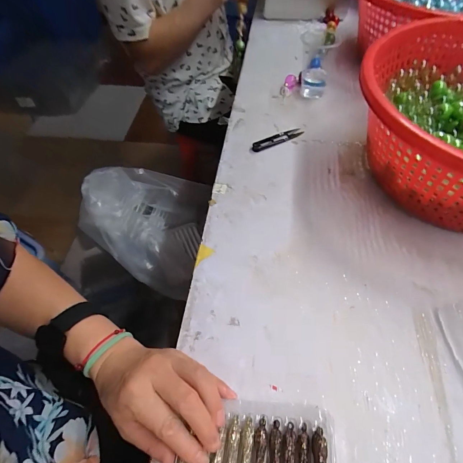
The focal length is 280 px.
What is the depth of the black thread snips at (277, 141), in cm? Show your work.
Edge pixels: (251, 149), (302, 130)
True size ≈ 9.7 cm
Size in pixels = sqrt((302 - 251)^2 + (149 - 130)^2) = 54 px
Distance from the camera = focal length * true size / size in pixels = 280 * 9.7 / 54 = 50.3 cm
